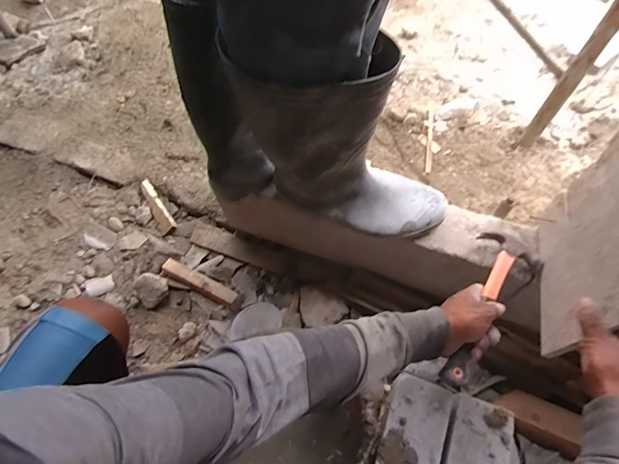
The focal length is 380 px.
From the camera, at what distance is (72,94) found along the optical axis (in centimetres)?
119.7

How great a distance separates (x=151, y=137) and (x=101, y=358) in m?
0.802

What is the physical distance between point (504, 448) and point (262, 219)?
2.029ft

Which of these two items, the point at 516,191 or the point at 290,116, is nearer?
the point at 290,116

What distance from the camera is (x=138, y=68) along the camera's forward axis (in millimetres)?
1281

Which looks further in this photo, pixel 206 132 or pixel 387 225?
pixel 387 225

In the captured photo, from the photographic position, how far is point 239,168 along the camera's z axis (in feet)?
2.105

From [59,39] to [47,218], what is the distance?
0.879 meters

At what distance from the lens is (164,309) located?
84.6 centimetres

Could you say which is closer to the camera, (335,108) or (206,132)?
(335,108)

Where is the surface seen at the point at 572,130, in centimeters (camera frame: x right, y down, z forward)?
(74.7, -28.8, 108.8)

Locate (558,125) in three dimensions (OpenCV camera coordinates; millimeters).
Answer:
(711, -303, 1094)

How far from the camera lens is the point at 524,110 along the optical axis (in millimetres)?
1137

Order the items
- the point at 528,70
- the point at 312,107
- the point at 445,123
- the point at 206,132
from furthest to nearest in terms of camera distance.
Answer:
the point at 528,70
the point at 445,123
the point at 206,132
the point at 312,107

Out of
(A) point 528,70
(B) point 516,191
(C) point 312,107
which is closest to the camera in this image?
(C) point 312,107

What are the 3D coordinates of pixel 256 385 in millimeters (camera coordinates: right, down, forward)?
(-52, 150, 374)

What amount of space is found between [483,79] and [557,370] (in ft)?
2.913

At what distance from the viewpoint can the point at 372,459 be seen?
0.509 m

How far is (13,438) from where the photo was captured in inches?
8.20

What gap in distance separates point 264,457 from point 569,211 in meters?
0.597

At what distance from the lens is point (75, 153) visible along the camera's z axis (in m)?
1.040

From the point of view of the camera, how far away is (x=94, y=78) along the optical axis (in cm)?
127.3

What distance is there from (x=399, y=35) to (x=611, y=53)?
657 millimetres
